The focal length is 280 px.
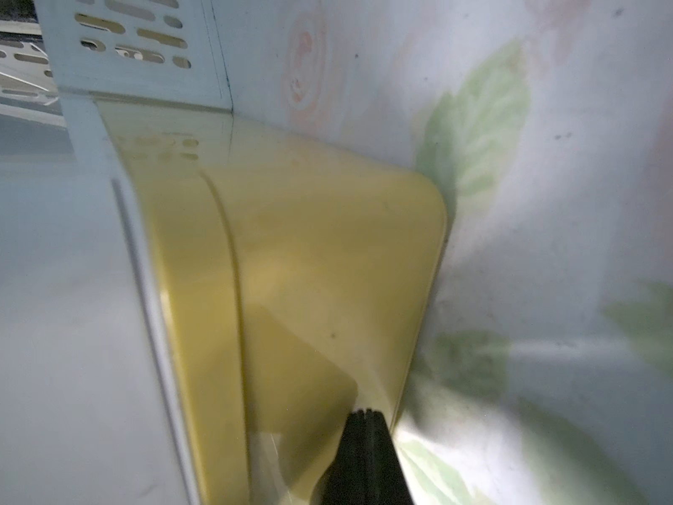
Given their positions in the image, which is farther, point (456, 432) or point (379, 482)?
point (456, 432)

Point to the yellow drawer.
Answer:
(322, 262)

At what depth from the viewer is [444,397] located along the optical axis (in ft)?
0.32

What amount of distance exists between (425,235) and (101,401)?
7.3 centimetres

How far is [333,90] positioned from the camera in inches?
4.71

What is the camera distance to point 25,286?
0.04 m

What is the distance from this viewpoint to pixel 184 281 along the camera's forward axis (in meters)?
0.04

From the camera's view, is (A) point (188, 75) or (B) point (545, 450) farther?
(A) point (188, 75)

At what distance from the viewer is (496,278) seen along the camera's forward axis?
7.5 cm

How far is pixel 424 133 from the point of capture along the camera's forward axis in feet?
0.29

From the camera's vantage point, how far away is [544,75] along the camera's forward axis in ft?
0.20

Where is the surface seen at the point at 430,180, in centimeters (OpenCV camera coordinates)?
(3.0, -2.1, 8.7)

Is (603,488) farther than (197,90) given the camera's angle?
No

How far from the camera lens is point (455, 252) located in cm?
8.5

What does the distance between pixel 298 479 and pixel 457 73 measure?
0.391 feet

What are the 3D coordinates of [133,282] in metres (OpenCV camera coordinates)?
(-0.028, 0.004, 0.042)

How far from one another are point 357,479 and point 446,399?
0.153ft

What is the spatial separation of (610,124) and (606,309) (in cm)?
3.6
